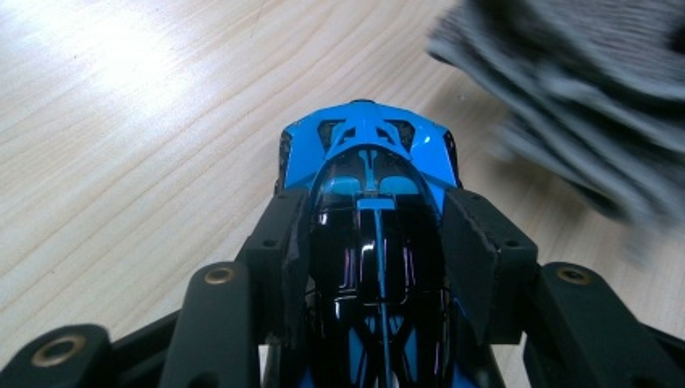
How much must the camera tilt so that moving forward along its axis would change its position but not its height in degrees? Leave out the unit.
60
